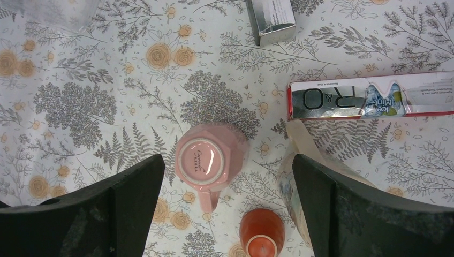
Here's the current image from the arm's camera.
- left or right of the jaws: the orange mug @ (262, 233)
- Right, no doubt.
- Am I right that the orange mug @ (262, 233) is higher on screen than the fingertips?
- No.
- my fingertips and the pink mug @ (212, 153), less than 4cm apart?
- no
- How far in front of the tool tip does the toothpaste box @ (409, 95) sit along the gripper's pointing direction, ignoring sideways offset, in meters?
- Approximately 0.122m.
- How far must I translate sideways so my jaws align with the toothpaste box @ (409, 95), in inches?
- Maybe 8.3in right.
